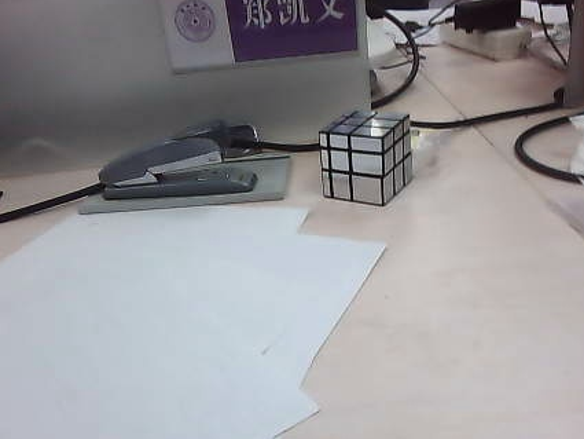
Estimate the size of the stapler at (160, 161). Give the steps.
Physical size ≈ 13.9 cm
Opposite edges: (106, 165), (245, 156)
Apparent size = √((245 − 106)² + (165 − 156)²) = 139 px
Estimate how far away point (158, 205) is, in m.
0.544
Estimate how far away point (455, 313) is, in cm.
37.4
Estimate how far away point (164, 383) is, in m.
0.344
